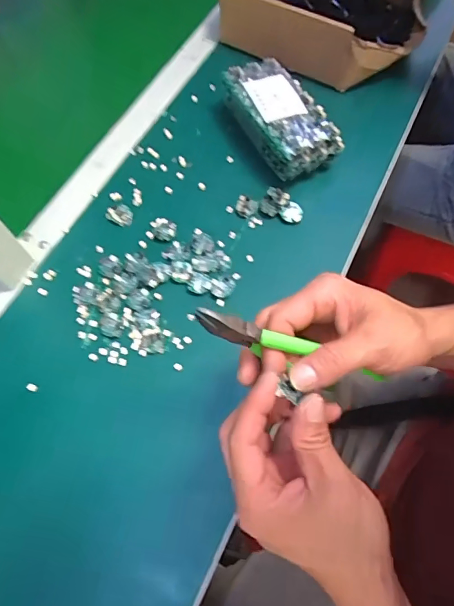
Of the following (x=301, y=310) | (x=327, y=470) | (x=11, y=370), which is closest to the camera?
(x=327, y=470)

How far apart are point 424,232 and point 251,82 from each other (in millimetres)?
400

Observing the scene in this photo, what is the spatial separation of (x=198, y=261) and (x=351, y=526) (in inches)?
11.20

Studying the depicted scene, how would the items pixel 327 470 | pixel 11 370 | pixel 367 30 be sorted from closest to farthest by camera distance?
1. pixel 327 470
2. pixel 11 370
3. pixel 367 30

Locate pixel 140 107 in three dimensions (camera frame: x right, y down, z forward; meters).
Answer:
(-0.113, -0.255, 0.551)

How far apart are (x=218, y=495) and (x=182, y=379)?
0.342 ft

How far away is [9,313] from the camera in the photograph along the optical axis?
1.422ft

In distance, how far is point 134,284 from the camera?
0.436 metres

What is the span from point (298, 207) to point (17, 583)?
43.7 cm

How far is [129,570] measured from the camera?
0.347 metres

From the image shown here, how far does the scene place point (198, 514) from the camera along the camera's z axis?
34.9 cm

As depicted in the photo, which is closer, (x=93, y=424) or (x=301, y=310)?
(x=301, y=310)

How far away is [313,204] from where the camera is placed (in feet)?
1.550

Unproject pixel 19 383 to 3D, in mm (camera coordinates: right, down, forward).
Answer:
(-196, 75, 398)

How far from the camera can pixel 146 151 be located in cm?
51.8

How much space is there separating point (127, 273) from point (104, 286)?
2.7 centimetres

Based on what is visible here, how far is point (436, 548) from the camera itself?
329mm

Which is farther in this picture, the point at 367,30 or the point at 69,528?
the point at 367,30

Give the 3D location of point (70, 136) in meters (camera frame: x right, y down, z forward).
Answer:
(-0.427, -0.454, 1.155)

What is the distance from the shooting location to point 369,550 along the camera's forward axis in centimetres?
23.3

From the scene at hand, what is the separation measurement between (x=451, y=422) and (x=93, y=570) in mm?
363

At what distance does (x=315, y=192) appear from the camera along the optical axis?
47.9 cm

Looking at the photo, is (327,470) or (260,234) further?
(260,234)
